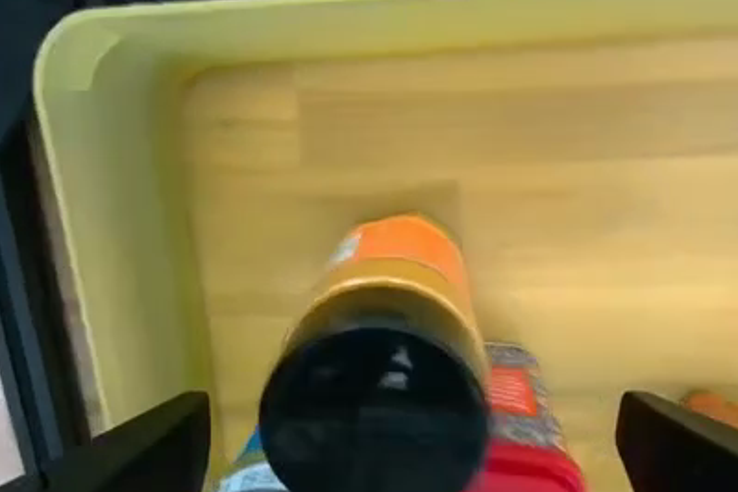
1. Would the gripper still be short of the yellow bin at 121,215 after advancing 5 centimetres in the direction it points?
Yes.
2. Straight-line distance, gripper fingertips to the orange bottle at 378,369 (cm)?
1 centimetre.
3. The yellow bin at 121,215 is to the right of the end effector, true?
No.
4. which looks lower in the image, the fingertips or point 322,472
In the image, point 322,472 appears lower than the fingertips.
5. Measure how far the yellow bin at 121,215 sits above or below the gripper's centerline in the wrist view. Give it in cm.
Up by 2 centimetres.
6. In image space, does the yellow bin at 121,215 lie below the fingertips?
No.
